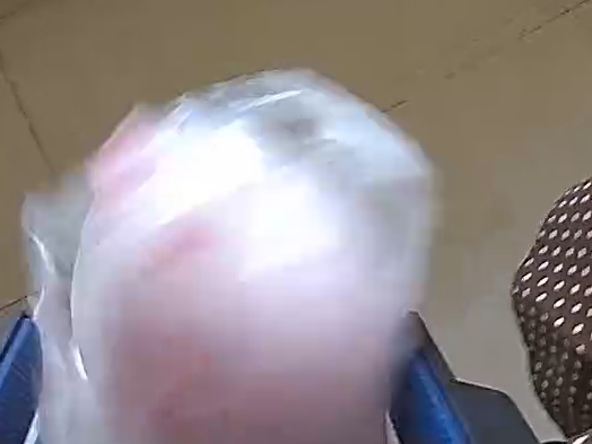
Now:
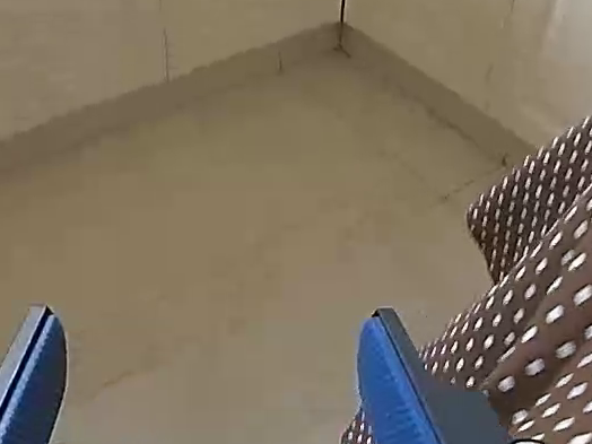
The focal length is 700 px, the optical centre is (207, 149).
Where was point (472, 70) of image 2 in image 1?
out of view
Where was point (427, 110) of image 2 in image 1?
out of view
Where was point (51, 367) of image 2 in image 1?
on the gripper
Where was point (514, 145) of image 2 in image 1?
out of view
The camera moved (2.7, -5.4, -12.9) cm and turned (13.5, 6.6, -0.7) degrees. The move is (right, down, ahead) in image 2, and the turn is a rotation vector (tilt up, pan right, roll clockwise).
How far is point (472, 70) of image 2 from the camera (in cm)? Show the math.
Same point in image 1: out of view, so can't triangulate
Depth by eye ~ 122.2 cm
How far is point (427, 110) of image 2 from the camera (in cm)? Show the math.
Same point in image 1: out of view, so can't triangulate
Depth by eye ~ 138.1 cm
